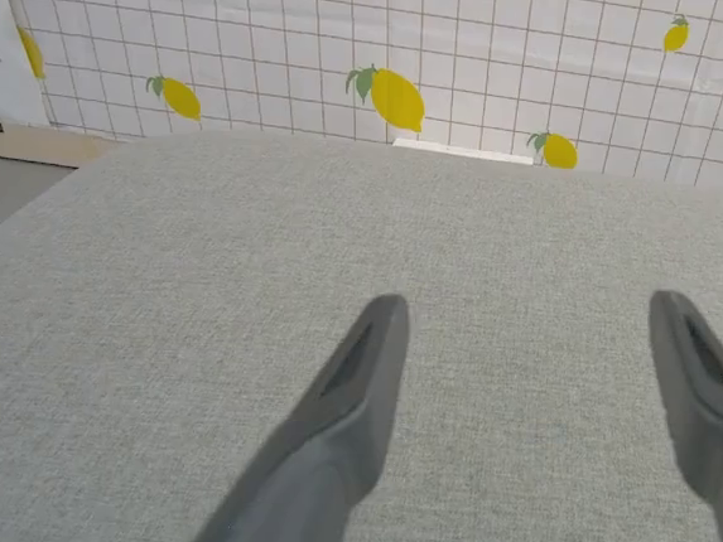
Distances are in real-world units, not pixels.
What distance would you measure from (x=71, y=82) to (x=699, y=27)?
946mm

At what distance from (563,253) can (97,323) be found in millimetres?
218

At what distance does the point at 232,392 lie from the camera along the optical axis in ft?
0.814

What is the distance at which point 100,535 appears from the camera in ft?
0.678

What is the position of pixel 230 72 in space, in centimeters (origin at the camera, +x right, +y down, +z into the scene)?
(-19.0, -29.9, 98.3)

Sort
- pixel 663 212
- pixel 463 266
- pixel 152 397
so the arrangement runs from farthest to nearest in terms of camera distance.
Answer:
pixel 663 212
pixel 463 266
pixel 152 397

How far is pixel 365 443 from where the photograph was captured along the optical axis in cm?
8.3

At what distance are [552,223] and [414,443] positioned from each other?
0.574 ft

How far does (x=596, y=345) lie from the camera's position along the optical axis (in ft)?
0.824

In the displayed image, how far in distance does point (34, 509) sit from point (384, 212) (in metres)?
0.210

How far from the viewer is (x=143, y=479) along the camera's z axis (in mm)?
222

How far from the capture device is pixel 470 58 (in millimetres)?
868

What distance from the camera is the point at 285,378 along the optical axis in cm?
25.2

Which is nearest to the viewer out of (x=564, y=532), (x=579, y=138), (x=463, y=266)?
(x=564, y=532)

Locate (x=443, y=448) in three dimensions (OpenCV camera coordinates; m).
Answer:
(0.029, 0.063, 0.217)

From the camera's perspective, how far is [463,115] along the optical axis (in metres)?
0.917

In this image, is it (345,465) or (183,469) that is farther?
(183,469)

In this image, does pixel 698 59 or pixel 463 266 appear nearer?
pixel 463 266

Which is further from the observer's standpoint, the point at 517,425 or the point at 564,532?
the point at 517,425

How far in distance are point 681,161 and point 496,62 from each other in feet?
1.052

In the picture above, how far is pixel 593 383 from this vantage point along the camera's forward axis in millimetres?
234

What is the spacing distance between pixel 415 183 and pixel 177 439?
0.711ft

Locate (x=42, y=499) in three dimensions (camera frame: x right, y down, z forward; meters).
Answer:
(-0.100, 0.073, 0.220)
